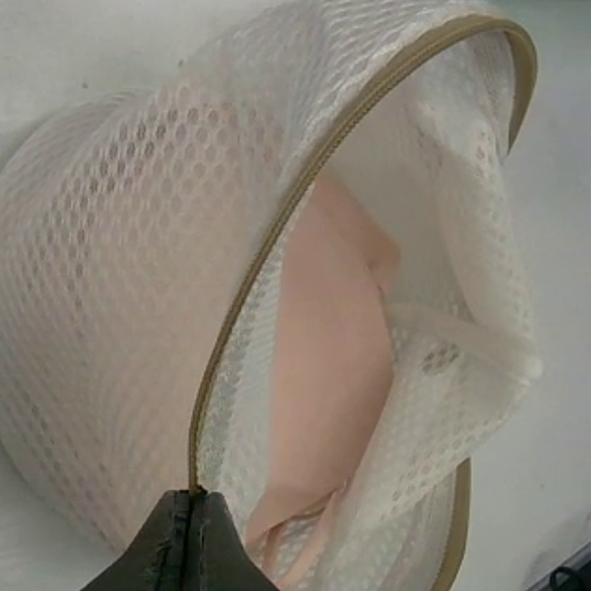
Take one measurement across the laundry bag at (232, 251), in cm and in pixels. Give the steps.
True size: about 17.4 cm
Opposite edges: (11, 160), (535, 377)
Size in pixels = sqrt((535 - 11)^2 + (377 - 160)^2) = 567 px
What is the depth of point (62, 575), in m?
0.25
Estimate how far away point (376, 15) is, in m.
0.16
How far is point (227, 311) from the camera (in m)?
0.15
